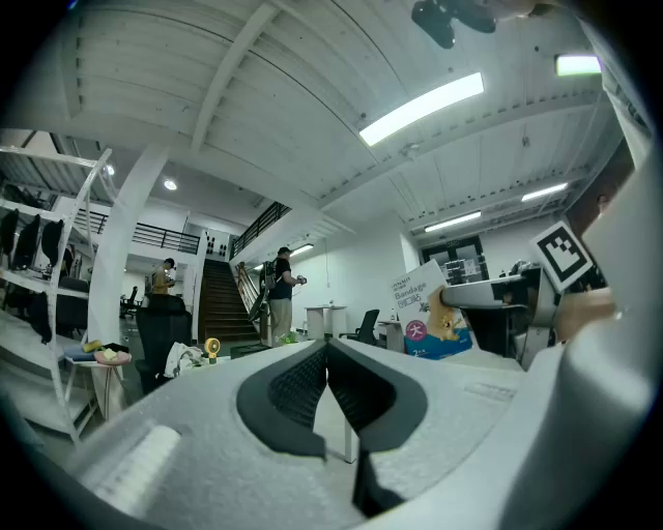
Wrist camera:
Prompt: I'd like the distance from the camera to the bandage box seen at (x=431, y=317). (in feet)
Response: 0.6 ft

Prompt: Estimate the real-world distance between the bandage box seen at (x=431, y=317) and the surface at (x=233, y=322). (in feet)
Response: 13.6 ft

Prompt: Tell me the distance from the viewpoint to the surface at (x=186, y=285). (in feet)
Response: 13.5 ft

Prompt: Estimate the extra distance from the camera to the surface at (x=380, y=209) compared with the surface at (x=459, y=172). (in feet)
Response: 3.7 ft

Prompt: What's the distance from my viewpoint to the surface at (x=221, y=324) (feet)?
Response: 10.0 ft

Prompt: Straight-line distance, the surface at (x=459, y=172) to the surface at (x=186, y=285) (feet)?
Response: 24.6 ft

